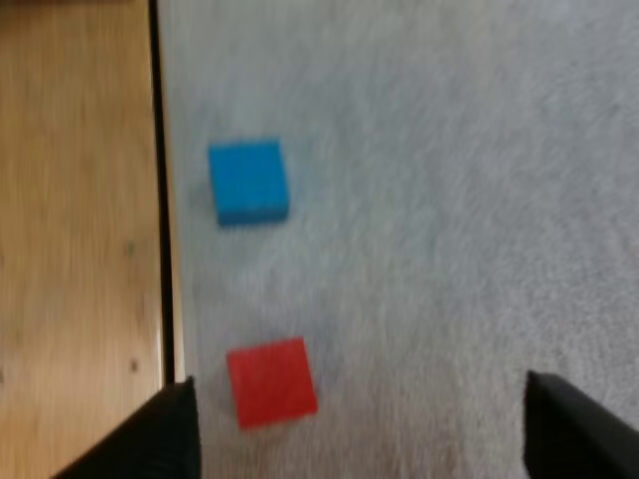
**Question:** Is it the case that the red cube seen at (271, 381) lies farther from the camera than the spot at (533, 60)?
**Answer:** no

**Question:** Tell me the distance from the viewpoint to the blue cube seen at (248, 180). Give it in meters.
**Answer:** 0.326 m

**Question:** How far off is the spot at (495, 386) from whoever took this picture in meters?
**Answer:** 0.353 m

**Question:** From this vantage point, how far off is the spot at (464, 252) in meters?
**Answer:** 0.371 m

